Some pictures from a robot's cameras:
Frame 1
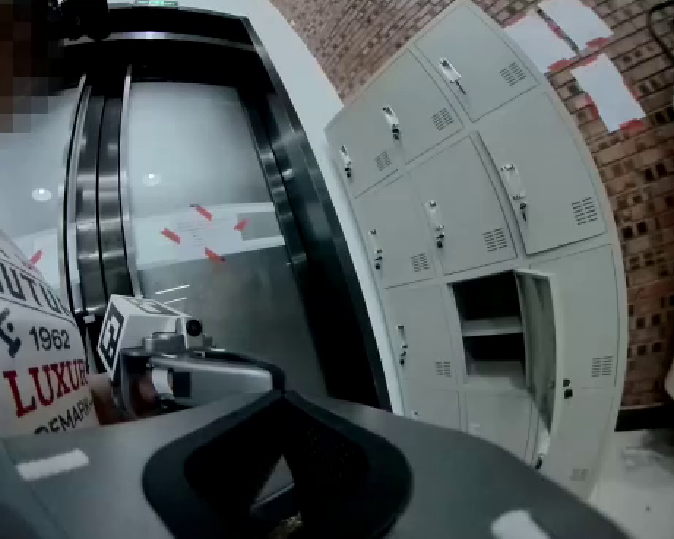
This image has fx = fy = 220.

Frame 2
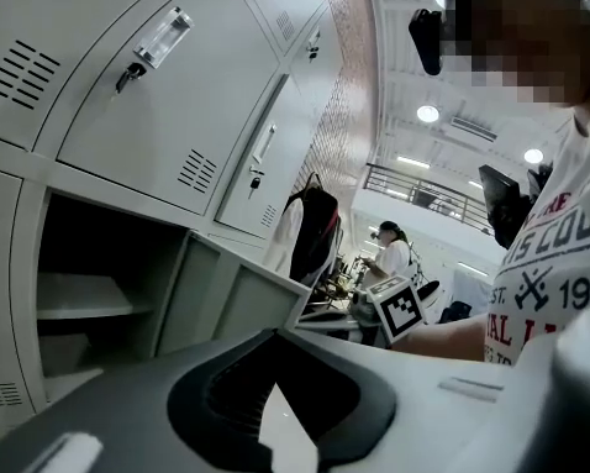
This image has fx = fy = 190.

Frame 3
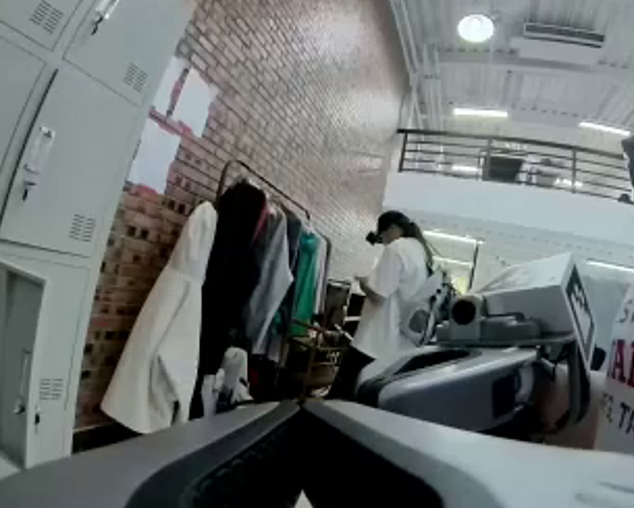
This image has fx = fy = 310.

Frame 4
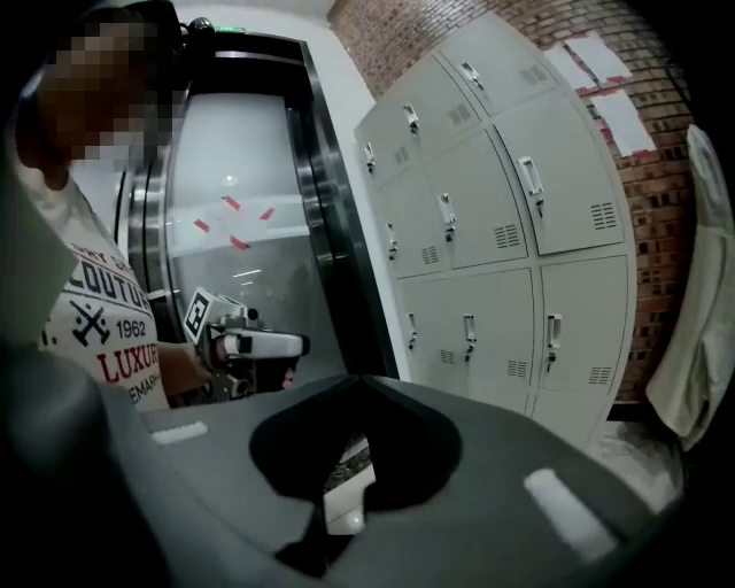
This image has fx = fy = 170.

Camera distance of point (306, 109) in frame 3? 245.9 centimetres
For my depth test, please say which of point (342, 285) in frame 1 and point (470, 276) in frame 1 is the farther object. point (342, 285) in frame 1
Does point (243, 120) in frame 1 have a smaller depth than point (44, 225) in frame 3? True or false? false
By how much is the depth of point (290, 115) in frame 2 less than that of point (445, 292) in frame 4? 17.7 centimetres
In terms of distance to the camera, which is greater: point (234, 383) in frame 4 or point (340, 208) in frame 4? point (340, 208) in frame 4
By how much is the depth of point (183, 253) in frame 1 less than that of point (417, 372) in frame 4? 12.0 centimetres
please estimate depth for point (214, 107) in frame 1 102.1 centimetres
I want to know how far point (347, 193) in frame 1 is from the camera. 109.3 centimetres
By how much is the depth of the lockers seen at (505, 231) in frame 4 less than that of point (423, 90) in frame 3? 508.4 centimetres
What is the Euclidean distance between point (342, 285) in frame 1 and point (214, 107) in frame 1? 126.6 centimetres
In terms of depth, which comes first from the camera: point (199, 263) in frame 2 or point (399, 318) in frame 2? point (399, 318) in frame 2
